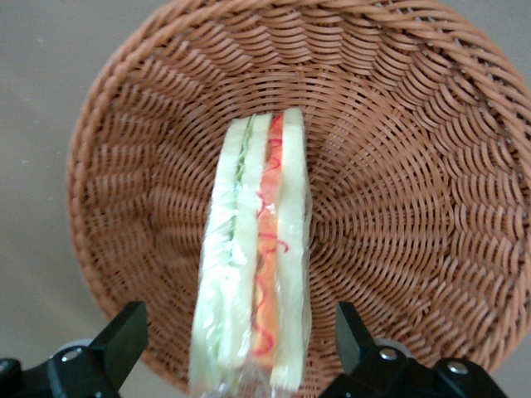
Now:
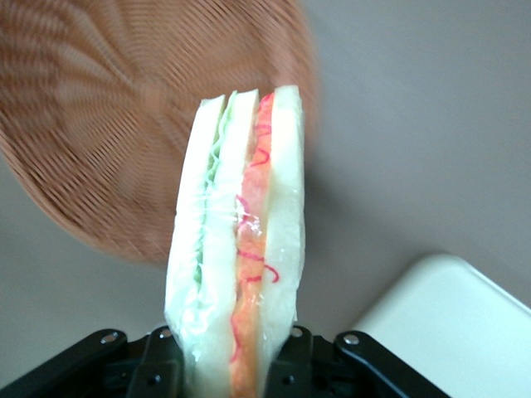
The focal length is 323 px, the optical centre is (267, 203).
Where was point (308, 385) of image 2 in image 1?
on the gripper
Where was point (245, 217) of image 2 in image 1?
moved
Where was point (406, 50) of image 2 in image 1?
out of view
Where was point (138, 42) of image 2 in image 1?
hidden
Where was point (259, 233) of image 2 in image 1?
moved
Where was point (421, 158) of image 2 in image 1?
out of view
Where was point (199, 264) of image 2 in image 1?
moved
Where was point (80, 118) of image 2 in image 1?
[180, 236]
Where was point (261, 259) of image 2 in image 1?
moved
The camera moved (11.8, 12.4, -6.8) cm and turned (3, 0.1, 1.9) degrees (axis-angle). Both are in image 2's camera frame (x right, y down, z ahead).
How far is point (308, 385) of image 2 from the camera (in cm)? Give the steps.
Match in image 1: it moves with the camera, so can't triangulate
Depth by eye ≈ 8.4 cm
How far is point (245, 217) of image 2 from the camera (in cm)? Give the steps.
Match in image 1: it moved, so can't triangulate
Depth by eye ≈ 10.9 cm
